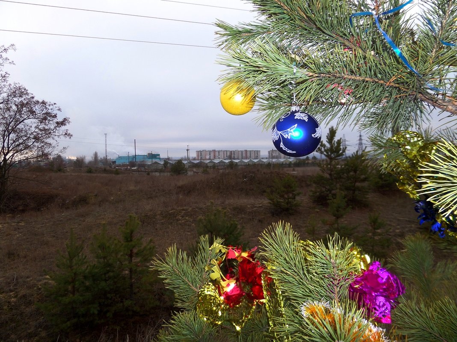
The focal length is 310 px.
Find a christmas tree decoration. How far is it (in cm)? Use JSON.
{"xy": [232, 287], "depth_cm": 48.8}
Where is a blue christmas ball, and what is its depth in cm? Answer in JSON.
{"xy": [296, 133], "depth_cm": 49.8}
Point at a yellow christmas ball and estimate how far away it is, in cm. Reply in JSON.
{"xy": [237, 98], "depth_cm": 53.3}
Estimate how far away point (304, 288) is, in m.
0.369
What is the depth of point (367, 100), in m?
0.438
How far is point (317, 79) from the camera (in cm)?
43.0
